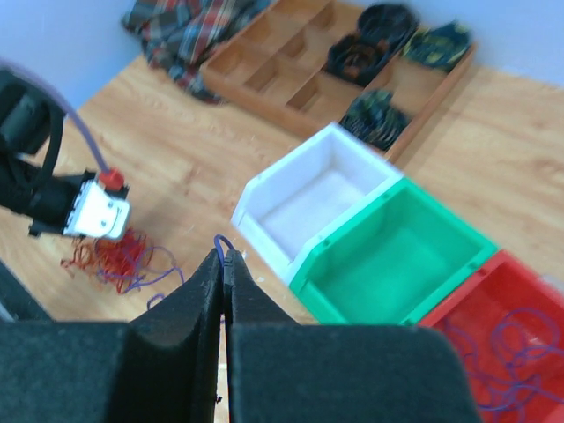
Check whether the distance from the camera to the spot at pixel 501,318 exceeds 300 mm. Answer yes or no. Yes.
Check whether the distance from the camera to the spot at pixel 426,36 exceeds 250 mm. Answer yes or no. Yes.
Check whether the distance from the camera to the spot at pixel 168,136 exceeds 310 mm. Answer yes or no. Yes.
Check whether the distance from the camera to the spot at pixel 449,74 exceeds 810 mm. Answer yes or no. No.
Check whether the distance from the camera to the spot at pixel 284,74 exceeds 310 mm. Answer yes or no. Yes.
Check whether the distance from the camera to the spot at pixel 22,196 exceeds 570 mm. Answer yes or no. No.
